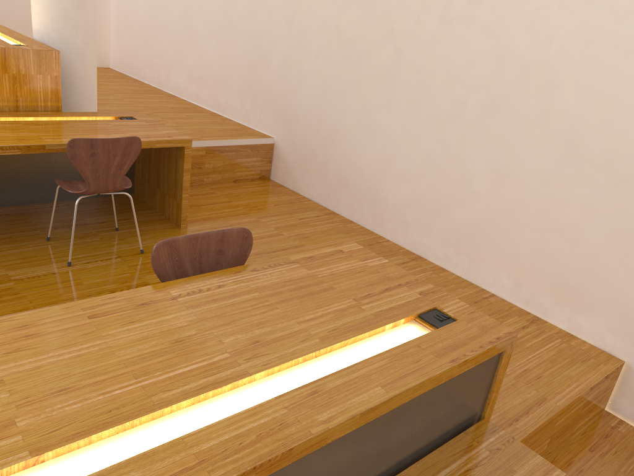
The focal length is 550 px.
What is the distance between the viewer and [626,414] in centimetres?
290

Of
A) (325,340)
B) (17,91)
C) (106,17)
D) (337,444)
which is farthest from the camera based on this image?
(106,17)

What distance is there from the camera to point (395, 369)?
145cm

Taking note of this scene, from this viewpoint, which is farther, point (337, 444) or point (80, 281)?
point (80, 281)

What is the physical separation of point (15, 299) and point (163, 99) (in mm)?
3600

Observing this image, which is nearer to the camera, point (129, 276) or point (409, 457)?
point (409, 457)

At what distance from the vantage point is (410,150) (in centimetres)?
372

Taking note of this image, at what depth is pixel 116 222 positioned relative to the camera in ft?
11.2

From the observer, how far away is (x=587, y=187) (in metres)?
2.88

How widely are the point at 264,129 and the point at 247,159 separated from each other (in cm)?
38

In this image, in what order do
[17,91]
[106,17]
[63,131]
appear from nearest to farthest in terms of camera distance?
1. [63,131]
2. [17,91]
3. [106,17]

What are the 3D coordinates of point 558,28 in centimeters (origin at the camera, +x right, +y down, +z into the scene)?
(126, -109, 287)

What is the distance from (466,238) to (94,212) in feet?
8.04

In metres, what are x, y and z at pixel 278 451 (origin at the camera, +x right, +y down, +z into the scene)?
(-0.08, 0.44, 1.12)

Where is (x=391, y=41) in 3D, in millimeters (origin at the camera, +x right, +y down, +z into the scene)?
(504, -1323, 3706)

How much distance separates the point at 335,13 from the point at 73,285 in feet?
8.75

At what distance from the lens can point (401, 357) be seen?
1505mm

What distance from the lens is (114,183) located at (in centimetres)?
298

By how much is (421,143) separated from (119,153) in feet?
6.24

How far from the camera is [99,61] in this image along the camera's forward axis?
716 centimetres

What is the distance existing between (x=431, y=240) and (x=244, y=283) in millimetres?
2181

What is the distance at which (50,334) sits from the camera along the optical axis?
4.52 ft

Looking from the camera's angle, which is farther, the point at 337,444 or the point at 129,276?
the point at 129,276
